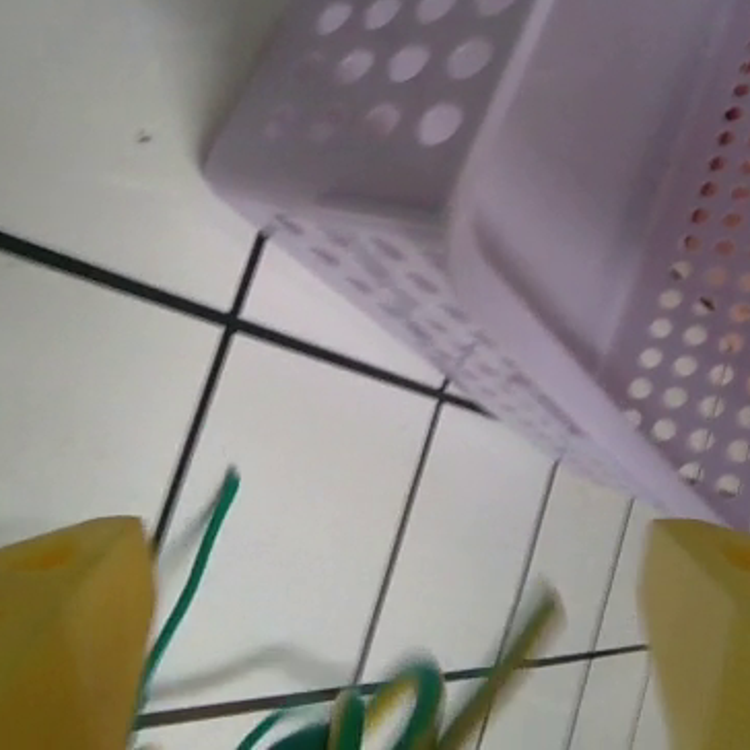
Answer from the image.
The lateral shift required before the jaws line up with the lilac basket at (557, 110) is 2.4 inches right.
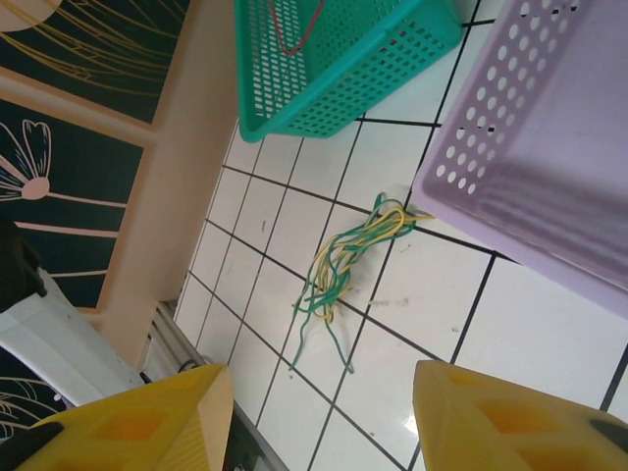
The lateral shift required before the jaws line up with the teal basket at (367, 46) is 1.6 inches right.
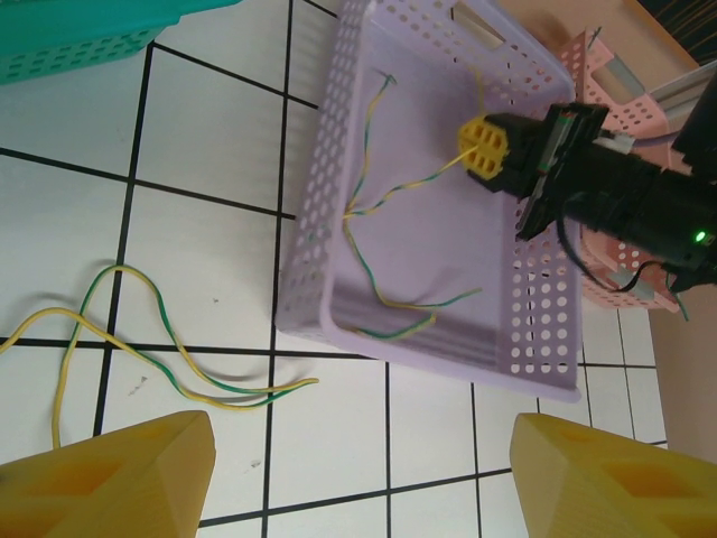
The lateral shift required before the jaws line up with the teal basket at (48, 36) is 4.7 inches left.
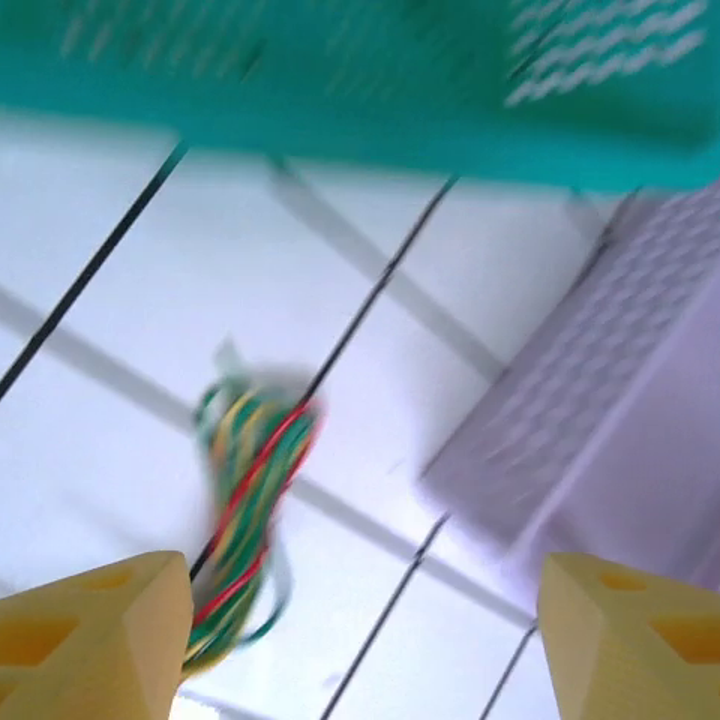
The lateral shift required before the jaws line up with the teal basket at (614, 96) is 3.9 inches right.
